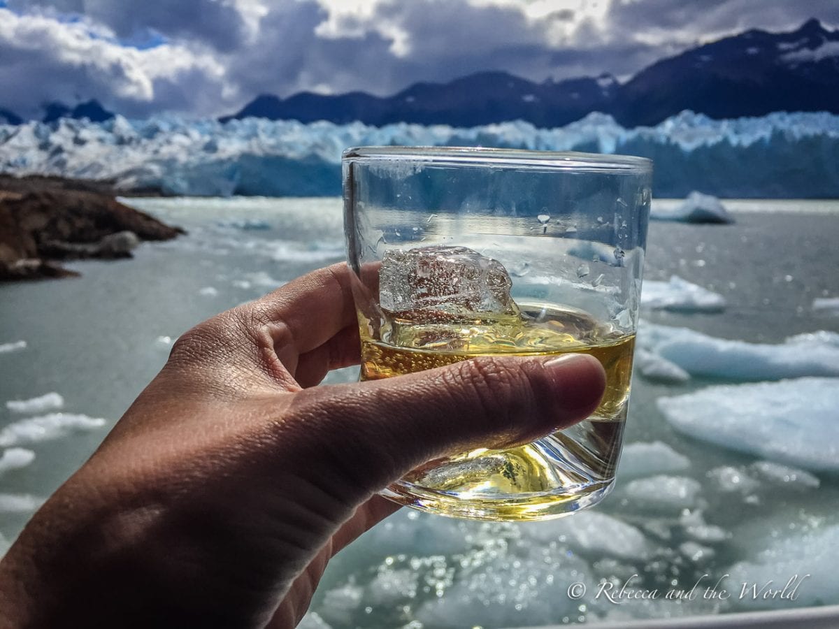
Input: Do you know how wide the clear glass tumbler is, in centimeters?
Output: About 7.2cm, judging by the image.
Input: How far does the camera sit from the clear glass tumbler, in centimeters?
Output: 24.7cm from the camera.
